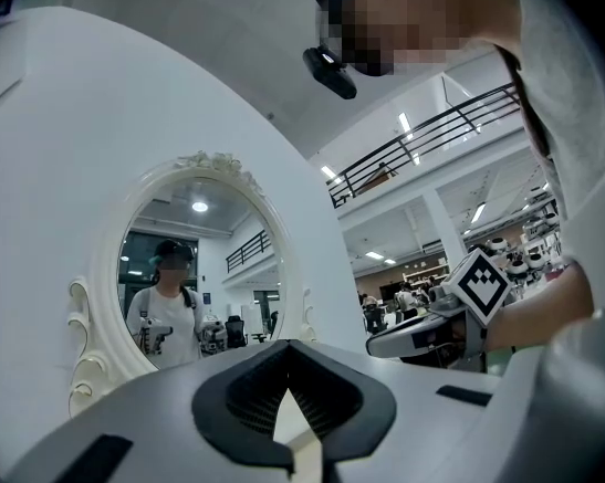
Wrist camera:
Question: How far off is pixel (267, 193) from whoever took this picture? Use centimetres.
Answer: Pixel (267, 193) sits about 61.6 centimetres away.

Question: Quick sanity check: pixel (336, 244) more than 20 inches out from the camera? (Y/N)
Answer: Y

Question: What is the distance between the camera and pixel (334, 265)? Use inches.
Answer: Somewhere near 33.5 inches.

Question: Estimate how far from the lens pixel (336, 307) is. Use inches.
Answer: It's about 28.1 inches away.

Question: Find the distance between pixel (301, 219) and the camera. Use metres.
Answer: Its depth is about 0.751 metres.

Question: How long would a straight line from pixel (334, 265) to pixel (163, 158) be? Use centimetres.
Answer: Looks like 81.8 centimetres.

